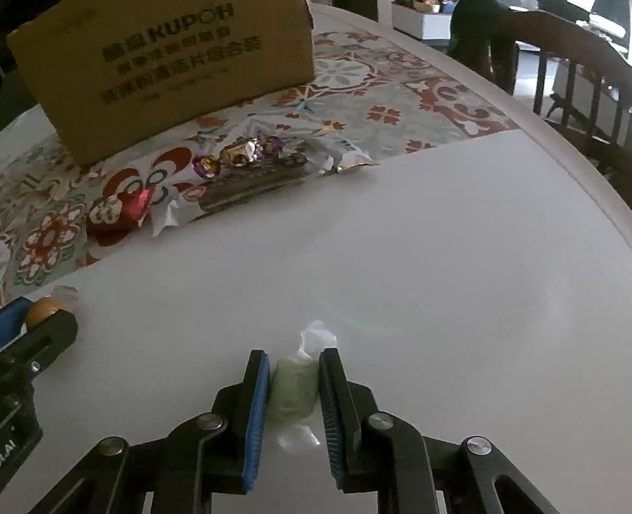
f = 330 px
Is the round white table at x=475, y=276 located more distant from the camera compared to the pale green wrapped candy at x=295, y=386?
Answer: yes
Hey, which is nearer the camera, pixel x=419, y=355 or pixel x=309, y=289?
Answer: pixel x=419, y=355
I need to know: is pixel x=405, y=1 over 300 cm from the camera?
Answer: no
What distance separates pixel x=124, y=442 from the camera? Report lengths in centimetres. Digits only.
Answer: 5.8
